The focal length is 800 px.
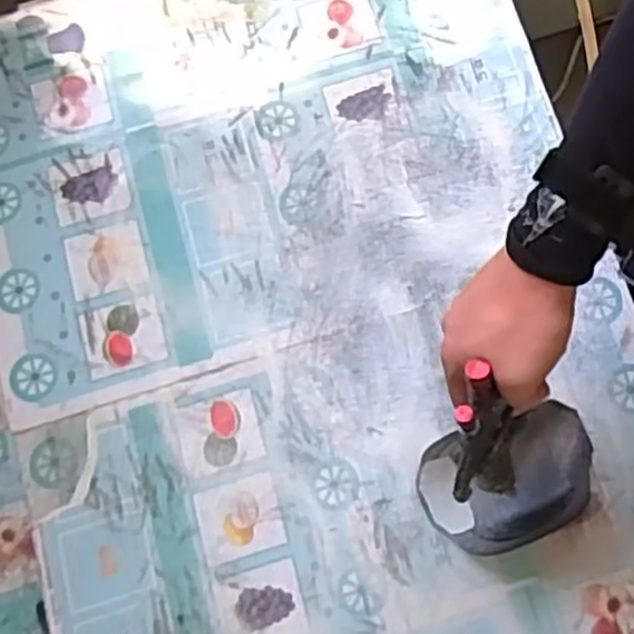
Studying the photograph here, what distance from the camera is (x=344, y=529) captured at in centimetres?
67.6

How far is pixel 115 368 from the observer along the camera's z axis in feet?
2.389

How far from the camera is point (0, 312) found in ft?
2.478

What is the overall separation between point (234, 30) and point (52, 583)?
50.5 centimetres

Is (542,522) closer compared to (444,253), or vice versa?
(542,522)

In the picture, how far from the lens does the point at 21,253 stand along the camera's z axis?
0.760 m

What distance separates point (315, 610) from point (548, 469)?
217 mm

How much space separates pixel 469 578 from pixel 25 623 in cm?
36.0

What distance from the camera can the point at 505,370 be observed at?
0.457 metres

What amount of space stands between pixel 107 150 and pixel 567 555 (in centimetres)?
53.5

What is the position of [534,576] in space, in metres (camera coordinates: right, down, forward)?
(0.177, 0.208, 0.649)

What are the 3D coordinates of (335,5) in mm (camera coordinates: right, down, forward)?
(19, -301, 750)

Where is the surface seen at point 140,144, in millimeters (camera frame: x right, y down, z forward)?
(-159, -161, 755)

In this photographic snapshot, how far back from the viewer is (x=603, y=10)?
1.401 metres

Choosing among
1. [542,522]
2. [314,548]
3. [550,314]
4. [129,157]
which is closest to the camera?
[550,314]

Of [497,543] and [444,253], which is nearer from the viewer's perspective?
[497,543]

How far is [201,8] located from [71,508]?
18.34 inches

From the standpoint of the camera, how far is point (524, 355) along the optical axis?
0.453 metres

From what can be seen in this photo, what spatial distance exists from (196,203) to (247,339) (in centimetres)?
13.4

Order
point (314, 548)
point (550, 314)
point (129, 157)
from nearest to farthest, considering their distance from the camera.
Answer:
1. point (550, 314)
2. point (314, 548)
3. point (129, 157)

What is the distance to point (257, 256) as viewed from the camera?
28.46 inches

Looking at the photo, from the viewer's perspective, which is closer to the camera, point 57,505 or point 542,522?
point 542,522

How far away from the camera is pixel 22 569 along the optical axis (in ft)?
2.365
